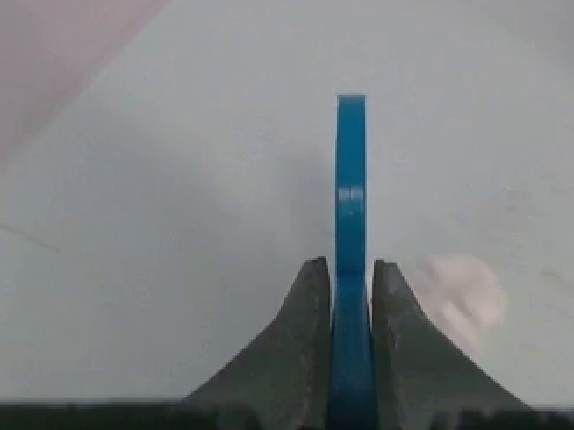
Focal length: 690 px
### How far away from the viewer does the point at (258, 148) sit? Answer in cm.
31.7 cm

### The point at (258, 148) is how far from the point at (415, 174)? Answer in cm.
7.7 cm

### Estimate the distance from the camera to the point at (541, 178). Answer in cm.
25.7 cm

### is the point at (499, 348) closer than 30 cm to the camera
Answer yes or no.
Yes

